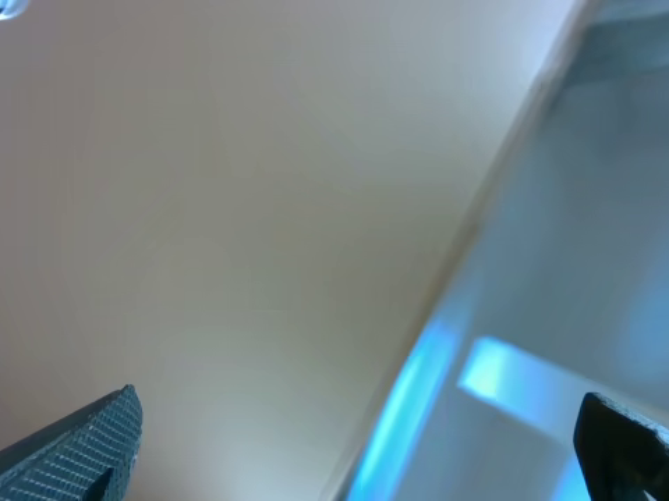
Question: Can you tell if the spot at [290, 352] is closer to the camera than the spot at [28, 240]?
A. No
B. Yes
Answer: A.

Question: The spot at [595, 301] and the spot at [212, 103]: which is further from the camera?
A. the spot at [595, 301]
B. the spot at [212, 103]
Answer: A.

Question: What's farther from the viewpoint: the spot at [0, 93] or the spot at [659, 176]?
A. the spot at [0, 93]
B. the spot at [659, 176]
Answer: B.

